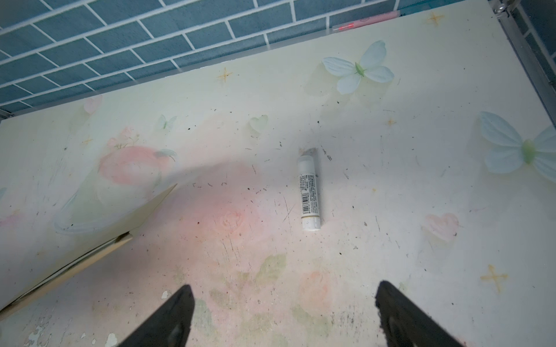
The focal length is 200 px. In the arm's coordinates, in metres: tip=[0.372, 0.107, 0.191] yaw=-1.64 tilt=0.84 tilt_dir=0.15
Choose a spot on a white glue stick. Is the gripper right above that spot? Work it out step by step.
White glue stick: at (309, 192)
Where the gripper would land: (312, 270)
Gap right in the image: about 0.004 m
Gap up in the image: about 0.090 m
Image right, in the arm's axes = (cos(yaw), sin(yaw)) = (cos(-1.64), sin(-1.64)) = (-0.069, -0.998)
Image up, in the arm's axes = (-sin(yaw), cos(yaw)) = (0.998, -0.069)
Move = gap right * image right + gap up * image up = 0.004 * (-0.069, -0.998) + 0.090 * (0.998, -0.069) = (0.090, -0.010) m
Target = tip + move = (0.372, 0.107) + (0.090, -0.010) = (0.462, 0.097) m
Length of the move = sqrt(0.090^2 + (-0.010)^2) = 0.091 m
Lined up (within 0.02 m)? 0.091 >= 0.02, so no
